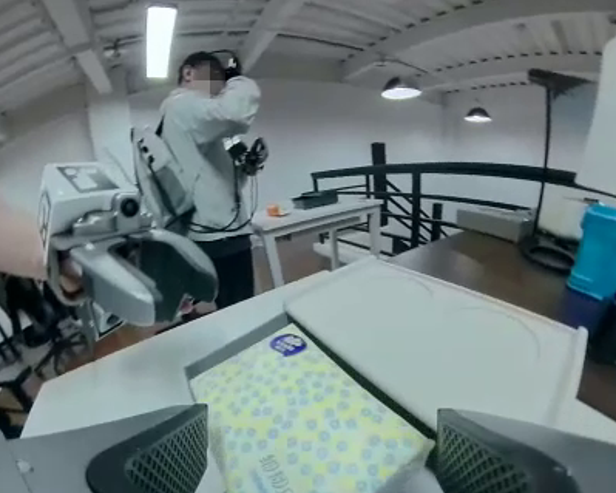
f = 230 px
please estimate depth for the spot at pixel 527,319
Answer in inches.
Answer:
Somewhere near 5.9 in.
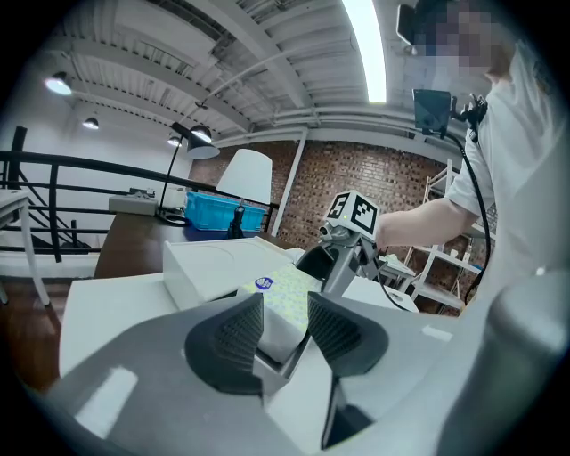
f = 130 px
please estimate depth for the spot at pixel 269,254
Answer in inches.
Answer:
Somewhere near 12.6 in.
